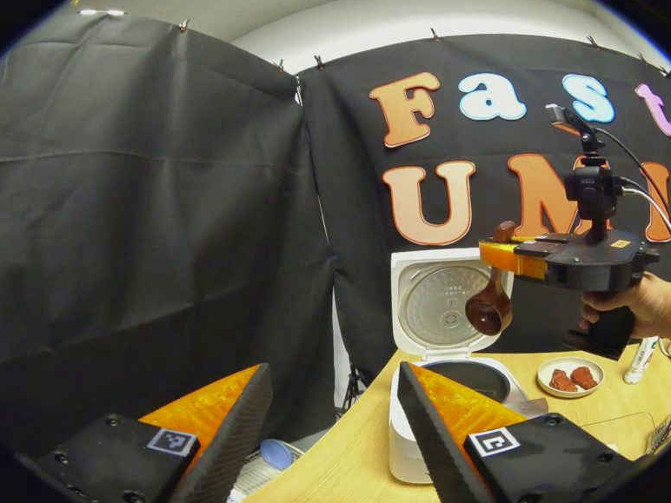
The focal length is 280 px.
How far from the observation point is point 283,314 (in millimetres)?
883

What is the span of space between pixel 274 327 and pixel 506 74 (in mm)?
1273

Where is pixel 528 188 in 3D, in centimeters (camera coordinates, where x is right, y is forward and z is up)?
(59.2, 68.9, 22.5)

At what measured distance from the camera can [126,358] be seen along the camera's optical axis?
40.9 cm

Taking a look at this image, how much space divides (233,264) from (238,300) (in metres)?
0.111

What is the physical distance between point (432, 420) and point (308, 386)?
3.509 ft

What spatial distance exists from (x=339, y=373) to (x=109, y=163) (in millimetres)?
1298

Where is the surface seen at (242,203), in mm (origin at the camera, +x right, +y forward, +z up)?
(-262, 741, 154)

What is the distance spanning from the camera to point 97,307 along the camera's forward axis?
372 mm

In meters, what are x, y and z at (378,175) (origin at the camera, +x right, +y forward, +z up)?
(0.162, 1.003, 0.323)

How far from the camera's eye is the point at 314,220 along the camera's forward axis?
1.070 meters

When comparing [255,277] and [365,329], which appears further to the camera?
[365,329]

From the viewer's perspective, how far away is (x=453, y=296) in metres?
0.495

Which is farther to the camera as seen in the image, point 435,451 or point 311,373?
point 311,373

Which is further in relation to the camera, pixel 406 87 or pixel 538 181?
pixel 406 87

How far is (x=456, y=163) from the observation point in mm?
818

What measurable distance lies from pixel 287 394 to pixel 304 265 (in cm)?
55.3

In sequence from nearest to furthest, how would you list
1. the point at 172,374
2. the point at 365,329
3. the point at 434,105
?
the point at 172,374 → the point at 434,105 → the point at 365,329

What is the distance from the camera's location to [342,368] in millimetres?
1220

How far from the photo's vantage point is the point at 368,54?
92.4 cm

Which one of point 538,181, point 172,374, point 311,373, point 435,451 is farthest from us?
point 311,373

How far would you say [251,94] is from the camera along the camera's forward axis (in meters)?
0.809

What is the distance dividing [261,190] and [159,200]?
352 mm
